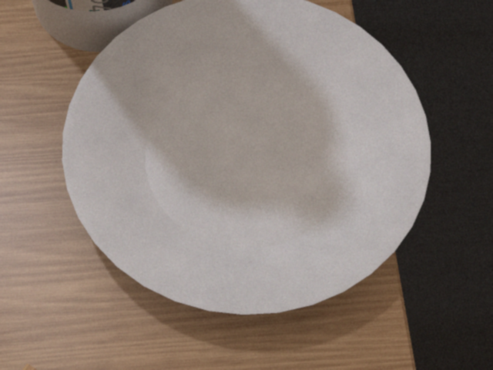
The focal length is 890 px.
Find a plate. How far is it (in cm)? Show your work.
Position in the image: (246, 153)
Edges: (62, 157), (430, 157)
Size in the image = 430 - 62 = 368 px
True size ~ 20.1 cm
Depth = focal length * true size / size in the image = 890 * 20.1 / 368 = 48.6 cm
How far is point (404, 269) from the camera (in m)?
1.386
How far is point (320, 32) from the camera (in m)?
0.530
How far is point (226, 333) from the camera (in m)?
0.465
